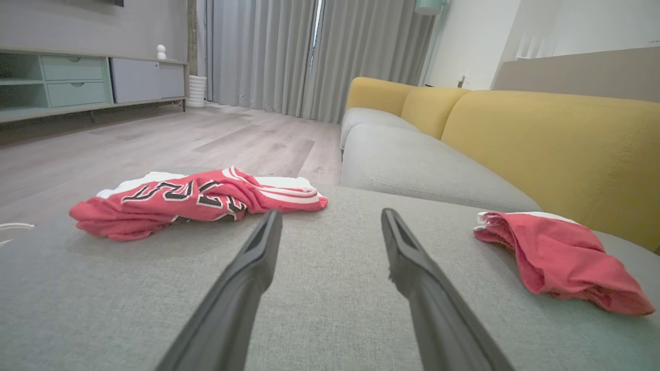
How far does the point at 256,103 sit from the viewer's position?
369.8 centimetres

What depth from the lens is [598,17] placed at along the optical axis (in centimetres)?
121.6

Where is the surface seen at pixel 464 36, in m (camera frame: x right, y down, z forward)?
(1.247, -1.492, 2.275)

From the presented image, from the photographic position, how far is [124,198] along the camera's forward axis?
9.52 inches

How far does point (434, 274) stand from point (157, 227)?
299mm

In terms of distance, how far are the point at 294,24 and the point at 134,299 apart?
3.92 metres

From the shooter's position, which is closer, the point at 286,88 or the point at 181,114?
the point at 181,114

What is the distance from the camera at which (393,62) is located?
342.6cm

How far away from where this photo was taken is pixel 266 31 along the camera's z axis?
3335 millimetres

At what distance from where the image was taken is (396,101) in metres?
2.73

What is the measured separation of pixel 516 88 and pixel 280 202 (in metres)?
1.77

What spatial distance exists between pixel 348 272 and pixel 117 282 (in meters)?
0.21

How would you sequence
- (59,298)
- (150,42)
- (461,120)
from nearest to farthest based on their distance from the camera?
(59,298) → (461,120) → (150,42)

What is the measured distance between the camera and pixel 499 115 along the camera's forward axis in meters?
1.09

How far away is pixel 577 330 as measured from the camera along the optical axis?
236 millimetres

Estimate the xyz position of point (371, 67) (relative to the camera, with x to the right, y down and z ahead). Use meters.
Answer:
(0.571, -1.799, 3.460)

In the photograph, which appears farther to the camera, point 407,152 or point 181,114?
point 181,114

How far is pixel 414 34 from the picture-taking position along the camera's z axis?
328.7 centimetres

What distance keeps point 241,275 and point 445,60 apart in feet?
10.54

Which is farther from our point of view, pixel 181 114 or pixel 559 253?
pixel 181 114

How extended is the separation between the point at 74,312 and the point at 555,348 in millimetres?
406

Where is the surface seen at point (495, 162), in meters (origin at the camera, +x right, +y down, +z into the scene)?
(0.694, -0.145, 1.042)

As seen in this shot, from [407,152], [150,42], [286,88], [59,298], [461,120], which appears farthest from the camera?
[286,88]
